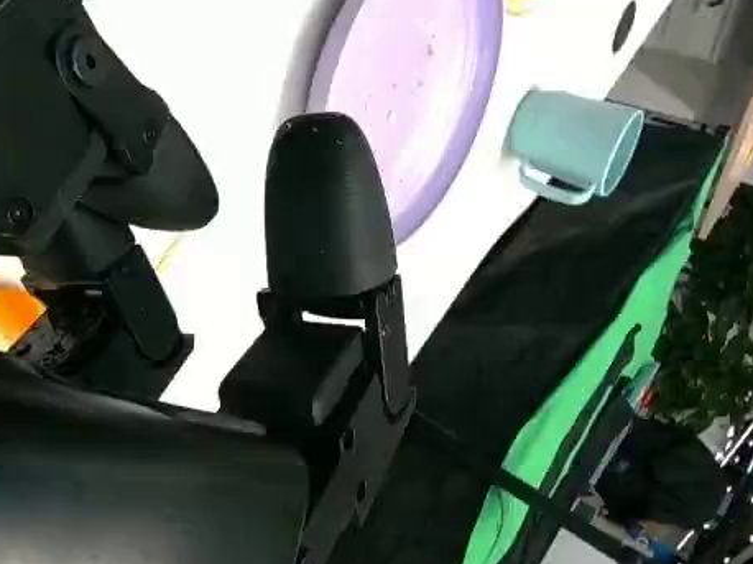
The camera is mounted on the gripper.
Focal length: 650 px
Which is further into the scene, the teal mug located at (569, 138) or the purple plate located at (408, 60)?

The teal mug.

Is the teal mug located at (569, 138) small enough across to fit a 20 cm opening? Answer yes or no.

Yes.

